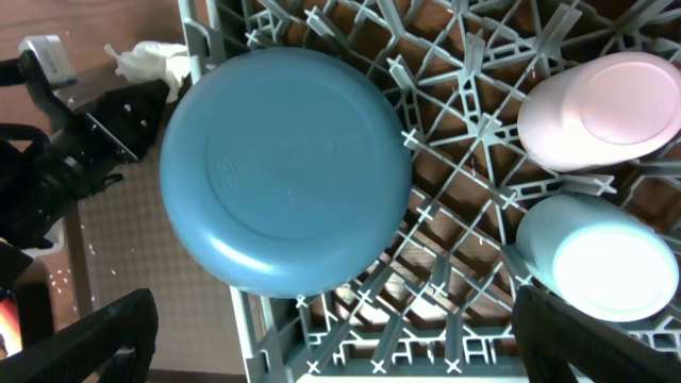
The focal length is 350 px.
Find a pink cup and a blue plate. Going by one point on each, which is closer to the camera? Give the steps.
Pink cup: pixel (599, 116), depth ≈ 18.7 cm
Blue plate: pixel (287, 164), depth ≈ 24.0 cm
Compare the depths: 18.7 < 24.0
Closer: pink cup
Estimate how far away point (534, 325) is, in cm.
8.3
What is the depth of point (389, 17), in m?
0.275
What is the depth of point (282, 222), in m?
0.235
